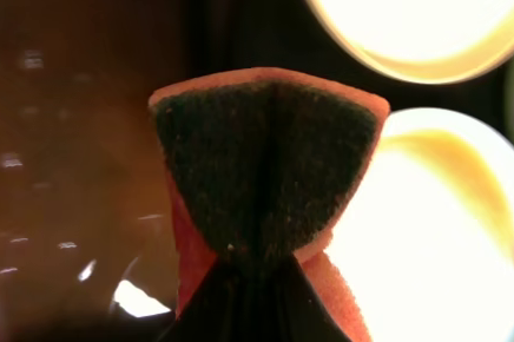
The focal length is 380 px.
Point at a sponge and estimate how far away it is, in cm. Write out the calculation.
Location: (268, 130)
Edge pixels: (179, 200), (373, 150)
Size in pixels = √((373 − 179)² + (200 − 150)²) = 200 px
Real size ≈ 4.4 cm
Depth = focal length × real size / size in pixels = 380 × 4.4 / 200 = 8.4 cm
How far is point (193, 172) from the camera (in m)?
0.083
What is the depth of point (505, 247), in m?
0.243
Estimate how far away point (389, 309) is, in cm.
21.8
